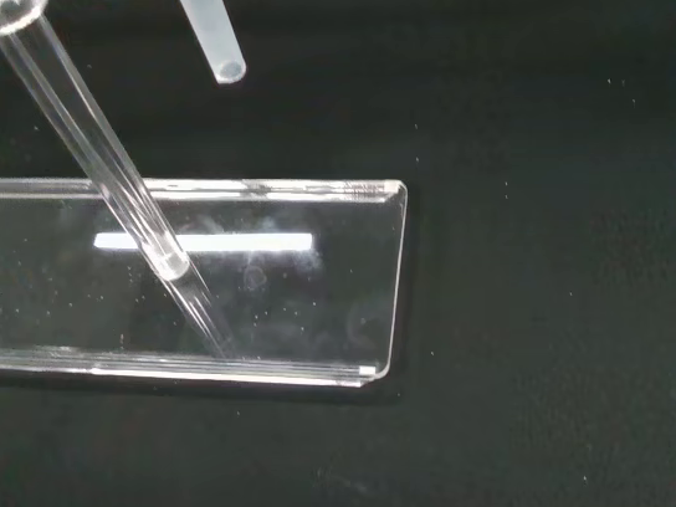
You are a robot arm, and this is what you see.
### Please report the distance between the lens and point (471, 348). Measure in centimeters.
29.7cm

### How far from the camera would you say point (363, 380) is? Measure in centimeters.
29.6cm

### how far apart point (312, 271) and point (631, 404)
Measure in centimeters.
13.8cm

